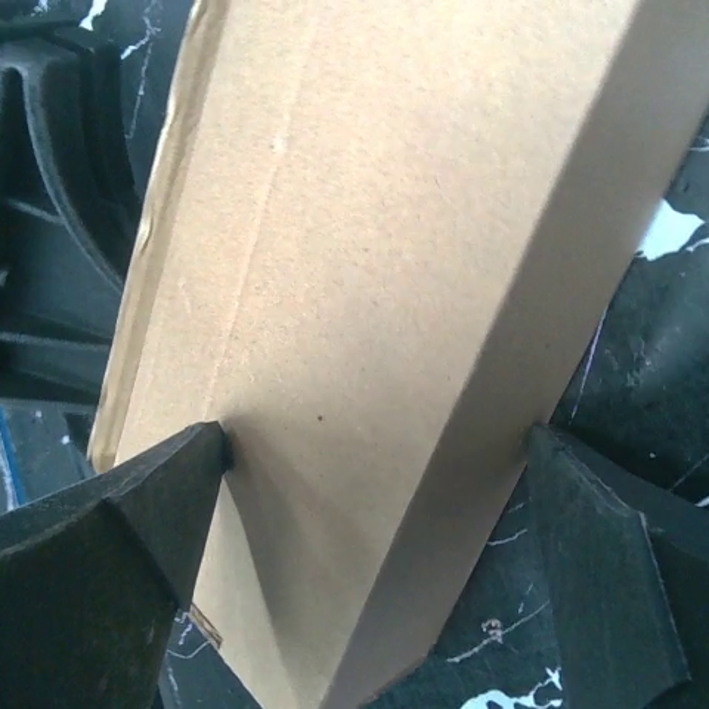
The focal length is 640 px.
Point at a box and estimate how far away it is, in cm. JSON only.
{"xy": [368, 220], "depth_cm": 12.2}
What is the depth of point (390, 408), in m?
0.123
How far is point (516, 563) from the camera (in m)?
0.163
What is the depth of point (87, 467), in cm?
30.0
